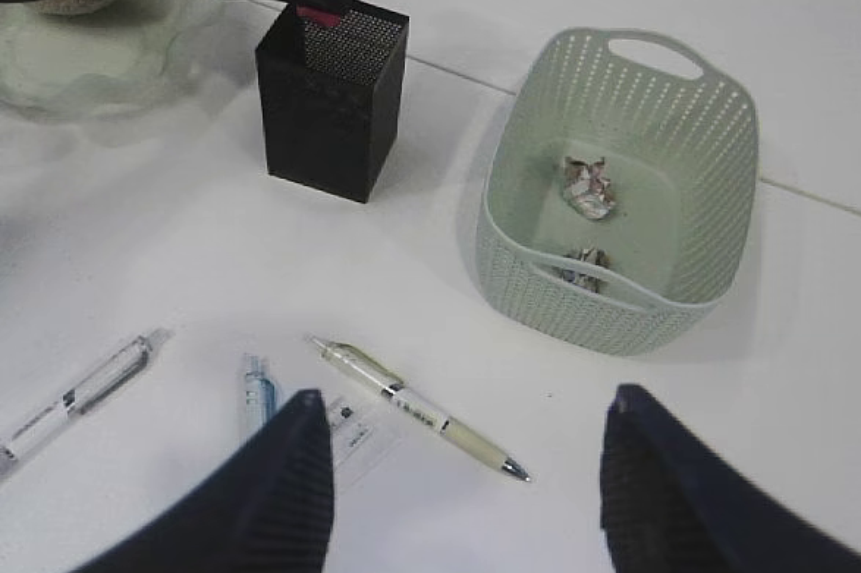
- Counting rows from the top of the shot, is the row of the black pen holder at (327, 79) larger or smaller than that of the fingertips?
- Smaller.
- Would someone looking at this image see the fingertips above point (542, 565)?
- Yes.
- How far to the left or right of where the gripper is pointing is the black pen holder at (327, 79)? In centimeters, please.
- Left 7.2 cm.
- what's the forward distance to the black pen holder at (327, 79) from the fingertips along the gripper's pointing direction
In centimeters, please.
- 32.2 cm.
